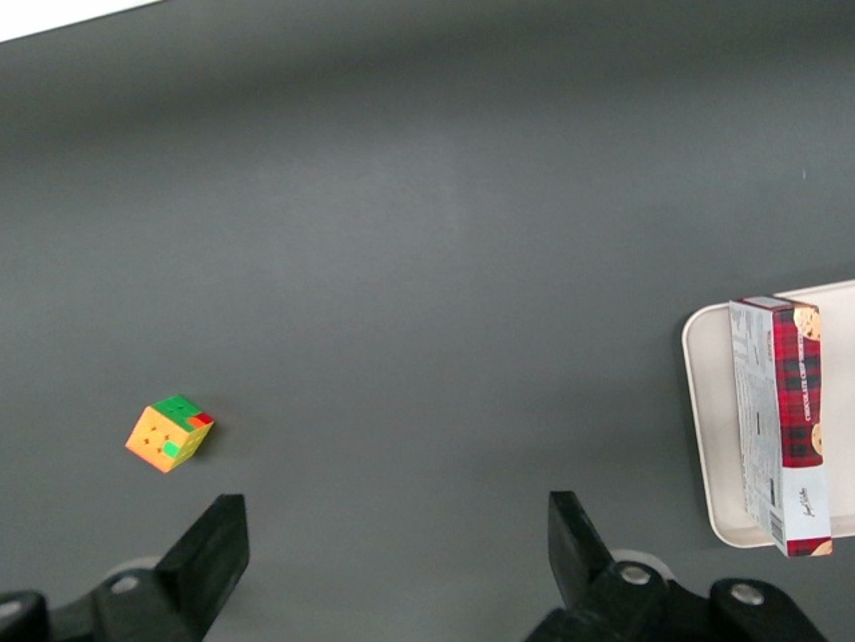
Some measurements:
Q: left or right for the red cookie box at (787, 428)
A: right
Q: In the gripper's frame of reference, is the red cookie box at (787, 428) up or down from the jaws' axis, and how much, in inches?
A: 3.2 inches down
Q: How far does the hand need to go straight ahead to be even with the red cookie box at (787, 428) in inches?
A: about 10.8 inches
